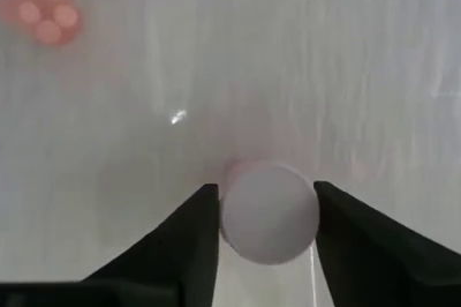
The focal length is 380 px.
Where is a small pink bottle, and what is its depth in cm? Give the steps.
Location: (267, 214)
Opposite edges: (269, 161), (269, 264)
Size in the image = 264 - 161 = 103 px
Physical size ≈ 2.6 cm
Depth = focal length * physical size / size in the image = 380 * 2.6 / 103 = 9.6 cm
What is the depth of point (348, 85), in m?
0.159
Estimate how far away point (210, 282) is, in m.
0.086
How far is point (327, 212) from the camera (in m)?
0.092
